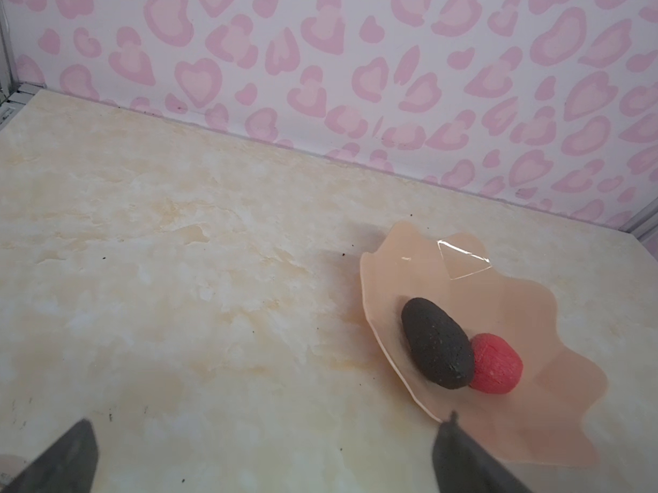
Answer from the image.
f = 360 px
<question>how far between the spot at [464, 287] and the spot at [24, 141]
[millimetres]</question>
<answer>Around 579 mm, point to point.</answer>
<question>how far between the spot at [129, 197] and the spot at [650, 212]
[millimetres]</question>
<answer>Around 967 mm, point to point.</answer>
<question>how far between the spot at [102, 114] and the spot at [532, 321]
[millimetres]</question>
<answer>Around 620 mm, point to point.</answer>
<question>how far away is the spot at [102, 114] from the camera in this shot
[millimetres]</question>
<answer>479 mm.</answer>
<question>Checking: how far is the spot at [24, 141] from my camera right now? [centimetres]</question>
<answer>39.1 cm.</answer>
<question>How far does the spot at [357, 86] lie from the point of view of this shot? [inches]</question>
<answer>Looks like 22.9 in.</answer>
